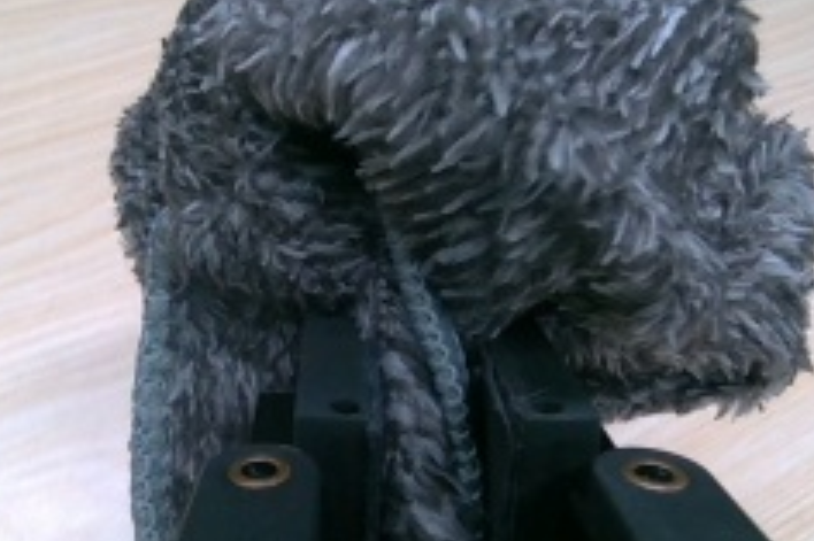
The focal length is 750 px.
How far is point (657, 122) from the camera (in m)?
0.08
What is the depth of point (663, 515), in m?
0.07
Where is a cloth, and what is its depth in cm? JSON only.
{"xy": [446, 143], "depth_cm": 7.8}
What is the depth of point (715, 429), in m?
0.23
